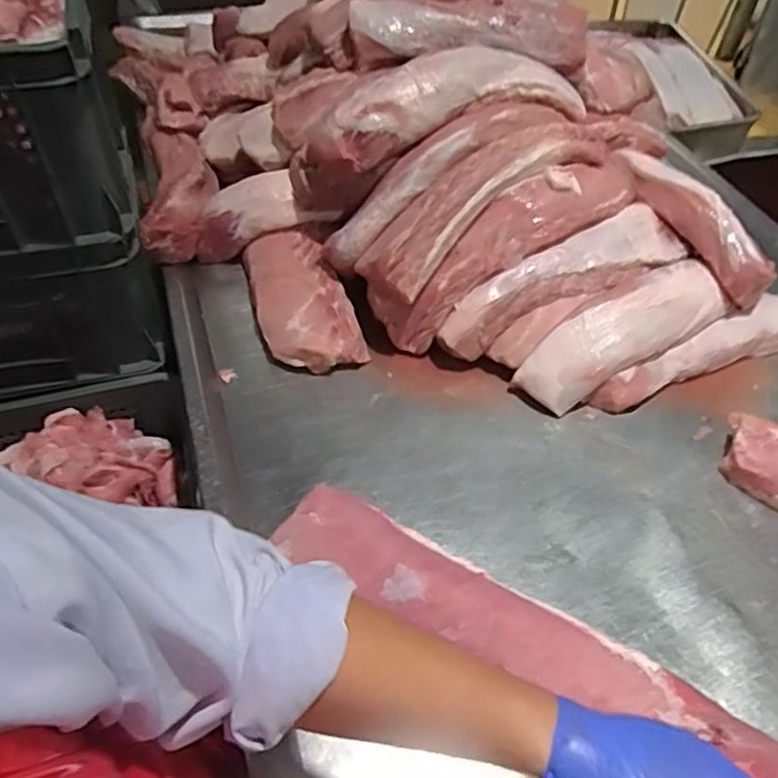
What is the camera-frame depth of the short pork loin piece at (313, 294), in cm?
105.1
